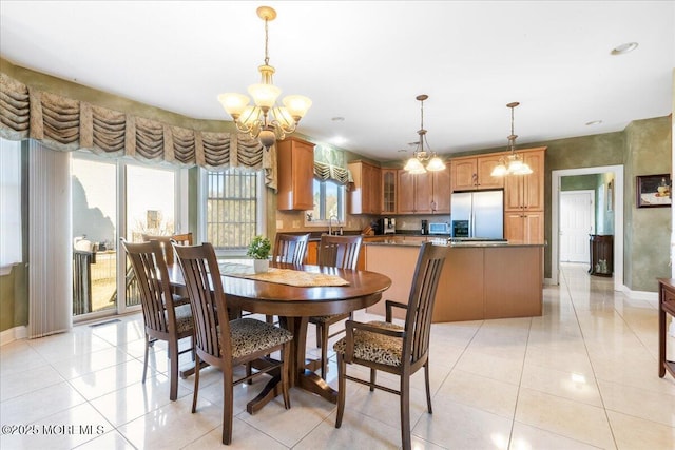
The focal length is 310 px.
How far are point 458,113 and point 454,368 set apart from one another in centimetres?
319

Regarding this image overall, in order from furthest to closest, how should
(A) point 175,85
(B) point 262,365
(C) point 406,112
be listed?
(C) point 406,112 > (A) point 175,85 > (B) point 262,365

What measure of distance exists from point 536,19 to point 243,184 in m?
3.79

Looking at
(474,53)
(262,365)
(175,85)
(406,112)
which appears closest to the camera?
(262,365)

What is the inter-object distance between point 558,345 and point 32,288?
16.5 ft

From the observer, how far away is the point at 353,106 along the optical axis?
3896 mm

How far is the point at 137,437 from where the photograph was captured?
1.62 m

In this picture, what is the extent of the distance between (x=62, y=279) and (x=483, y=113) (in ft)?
17.4

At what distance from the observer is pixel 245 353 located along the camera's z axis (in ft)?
5.48

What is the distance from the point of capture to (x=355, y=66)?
114 inches

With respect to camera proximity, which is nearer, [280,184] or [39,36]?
[39,36]

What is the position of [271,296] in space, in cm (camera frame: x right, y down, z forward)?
(-34, 38, 161)

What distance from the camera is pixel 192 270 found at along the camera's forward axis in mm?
1617

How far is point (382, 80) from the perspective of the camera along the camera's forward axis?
317 cm

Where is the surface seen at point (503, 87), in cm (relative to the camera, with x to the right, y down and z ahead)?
(180, -149, 334)

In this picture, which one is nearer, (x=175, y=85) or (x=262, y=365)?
(x=262, y=365)

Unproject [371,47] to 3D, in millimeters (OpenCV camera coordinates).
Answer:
(286, -1478, 2568)

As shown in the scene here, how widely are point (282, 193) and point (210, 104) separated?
5.02 feet

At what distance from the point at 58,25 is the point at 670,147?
23.1 feet

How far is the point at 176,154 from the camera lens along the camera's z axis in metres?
3.92

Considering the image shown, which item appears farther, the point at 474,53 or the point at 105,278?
the point at 105,278

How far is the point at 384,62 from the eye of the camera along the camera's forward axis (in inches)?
111

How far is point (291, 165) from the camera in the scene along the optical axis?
459 cm
